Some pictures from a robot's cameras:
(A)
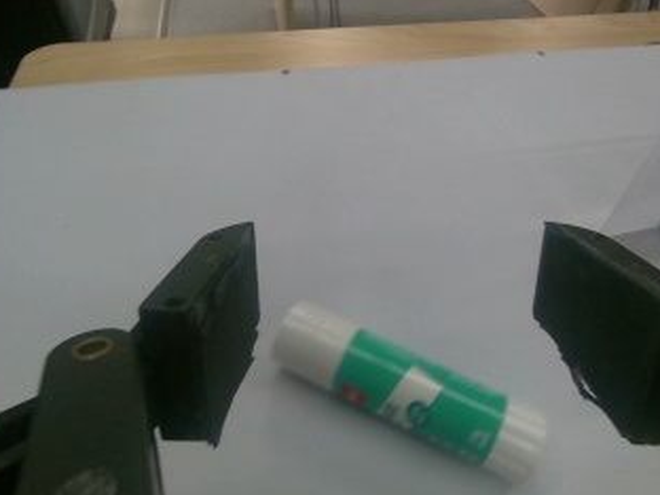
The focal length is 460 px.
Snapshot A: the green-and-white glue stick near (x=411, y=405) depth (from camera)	0.153 meters
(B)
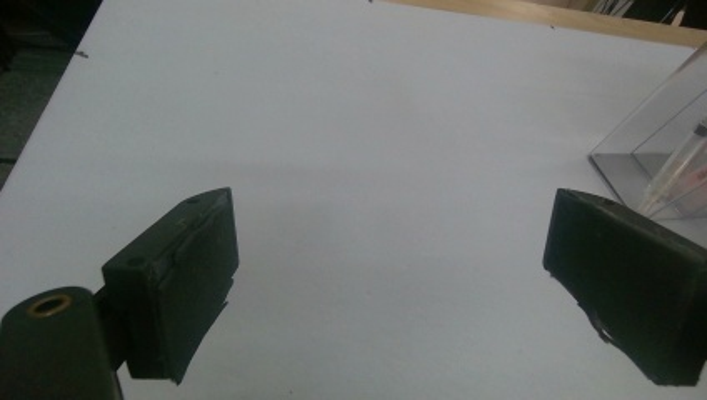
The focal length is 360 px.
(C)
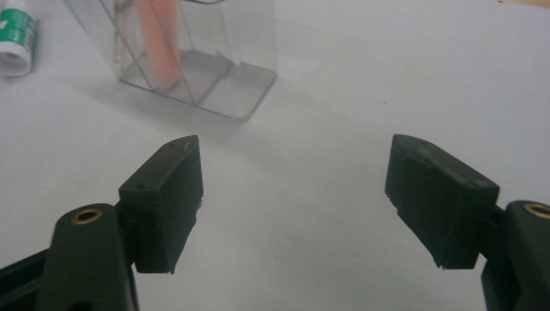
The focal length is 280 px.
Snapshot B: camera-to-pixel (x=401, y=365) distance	0.149 meters
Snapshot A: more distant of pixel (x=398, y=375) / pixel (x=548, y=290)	pixel (x=398, y=375)
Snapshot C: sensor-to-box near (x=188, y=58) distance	0.169 meters
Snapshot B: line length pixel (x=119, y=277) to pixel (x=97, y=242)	0.115 meters
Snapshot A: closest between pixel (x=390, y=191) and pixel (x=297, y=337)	pixel (x=297, y=337)
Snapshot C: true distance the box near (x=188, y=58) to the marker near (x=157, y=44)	0.022 meters
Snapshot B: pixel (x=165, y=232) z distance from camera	0.073 meters
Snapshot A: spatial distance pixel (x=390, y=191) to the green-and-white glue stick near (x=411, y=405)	0.128 meters
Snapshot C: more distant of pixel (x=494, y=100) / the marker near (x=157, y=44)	pixel (x=494, y=100)
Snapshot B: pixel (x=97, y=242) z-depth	0.154 meters
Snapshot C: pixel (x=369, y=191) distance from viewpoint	0.167 meters
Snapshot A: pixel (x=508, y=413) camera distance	0.147 meters
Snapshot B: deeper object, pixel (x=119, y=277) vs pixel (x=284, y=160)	pixel (x=284, y=160)
